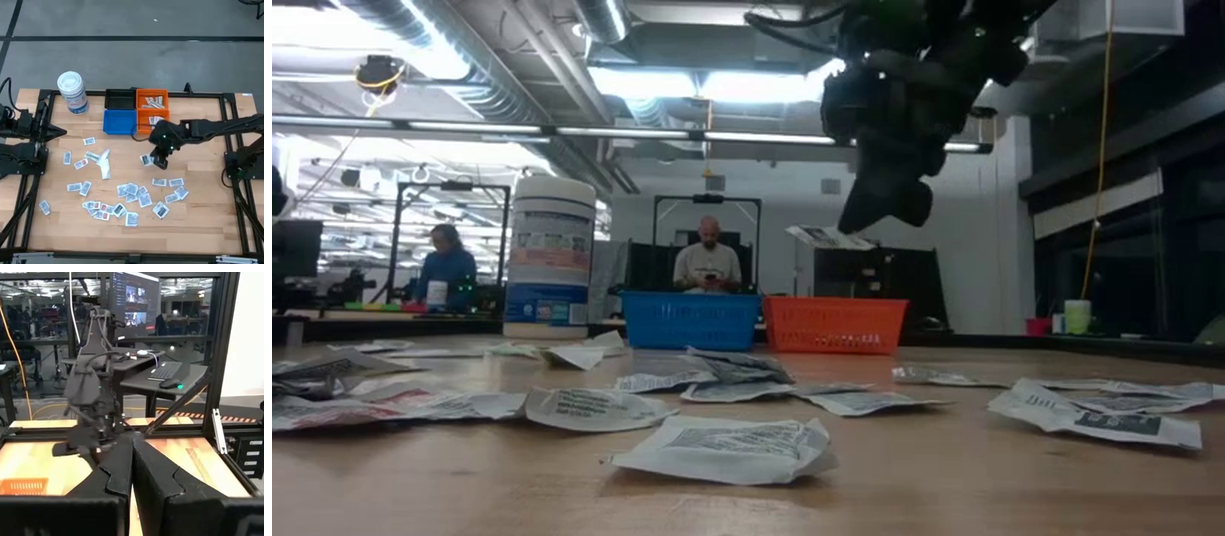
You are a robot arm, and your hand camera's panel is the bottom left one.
the sachet seen at [69, 449] fingertip range (cm):
40.2
